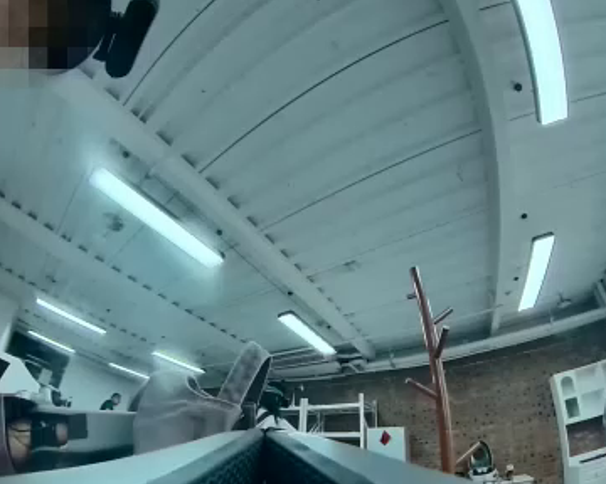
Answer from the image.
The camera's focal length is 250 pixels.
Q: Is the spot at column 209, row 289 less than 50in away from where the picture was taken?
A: no
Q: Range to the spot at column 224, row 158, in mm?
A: It's roughly 1809mm from the lens.
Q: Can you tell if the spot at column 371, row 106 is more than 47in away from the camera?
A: yes
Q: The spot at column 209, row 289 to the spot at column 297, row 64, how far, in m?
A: About 2.500m, straight-line.
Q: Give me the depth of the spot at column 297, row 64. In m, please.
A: That's 1.400m.
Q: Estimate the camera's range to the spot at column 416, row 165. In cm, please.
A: It's about 182.3cm away.
